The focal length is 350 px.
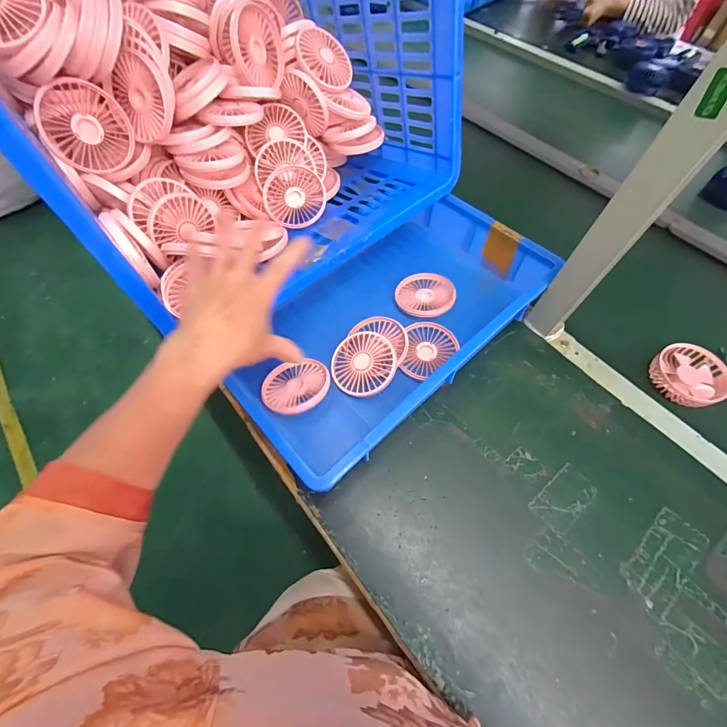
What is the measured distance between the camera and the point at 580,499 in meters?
0.412

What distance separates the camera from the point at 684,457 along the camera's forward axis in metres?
0.435

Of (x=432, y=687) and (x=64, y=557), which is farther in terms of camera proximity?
(x=432, y=687)

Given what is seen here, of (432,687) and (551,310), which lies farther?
(551,310)

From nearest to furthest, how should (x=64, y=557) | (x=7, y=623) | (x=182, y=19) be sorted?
(x=7, y=623) → (x=64, y=557) → (x=182, y=19)

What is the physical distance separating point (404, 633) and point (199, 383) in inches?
12.55

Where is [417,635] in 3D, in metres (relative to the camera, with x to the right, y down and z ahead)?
(0.054, 0.274, 0.357)

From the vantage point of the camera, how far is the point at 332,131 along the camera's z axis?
0.542 m

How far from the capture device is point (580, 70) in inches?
36.83

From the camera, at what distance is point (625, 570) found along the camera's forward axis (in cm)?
38.0

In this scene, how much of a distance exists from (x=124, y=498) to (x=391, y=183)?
53.7 centimetres

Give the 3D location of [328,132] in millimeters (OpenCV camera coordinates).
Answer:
(-53, -354, 542)

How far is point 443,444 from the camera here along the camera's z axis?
0.443 meters

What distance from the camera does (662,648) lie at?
0.350 meters

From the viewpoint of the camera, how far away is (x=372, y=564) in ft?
1.271

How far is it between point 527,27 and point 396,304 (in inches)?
57.22

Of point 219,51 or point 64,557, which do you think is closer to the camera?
point 64,557

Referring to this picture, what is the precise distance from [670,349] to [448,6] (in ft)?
1.706

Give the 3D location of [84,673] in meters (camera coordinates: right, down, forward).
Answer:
(-0.134, 0.149, 0.171)

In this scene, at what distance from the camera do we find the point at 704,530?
1.292 ft

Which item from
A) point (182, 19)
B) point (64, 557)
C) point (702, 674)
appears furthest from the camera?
point (182, 19)

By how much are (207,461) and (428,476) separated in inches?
31.25

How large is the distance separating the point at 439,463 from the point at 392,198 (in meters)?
0.393
